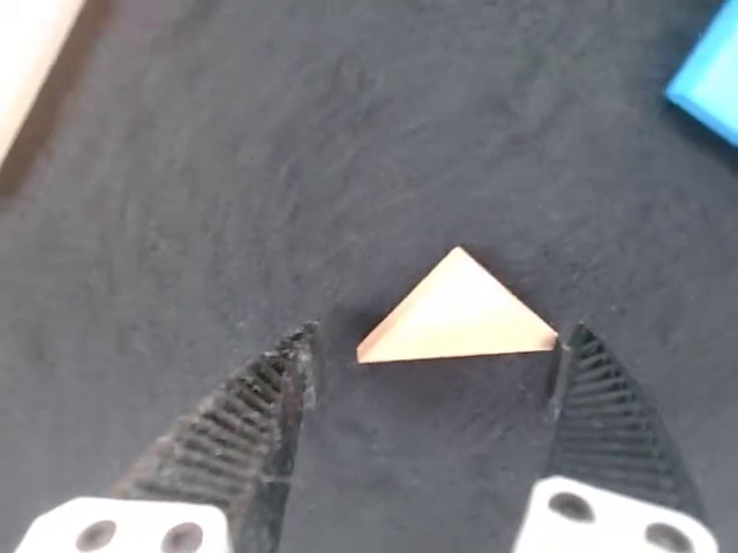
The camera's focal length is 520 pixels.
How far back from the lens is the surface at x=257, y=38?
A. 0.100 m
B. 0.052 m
A

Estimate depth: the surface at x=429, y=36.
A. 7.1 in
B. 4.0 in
B

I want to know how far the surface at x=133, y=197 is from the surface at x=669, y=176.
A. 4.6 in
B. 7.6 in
A

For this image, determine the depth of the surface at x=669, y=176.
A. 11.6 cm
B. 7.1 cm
A

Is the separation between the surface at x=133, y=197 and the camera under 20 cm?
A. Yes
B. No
A

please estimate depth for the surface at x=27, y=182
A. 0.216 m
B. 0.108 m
B

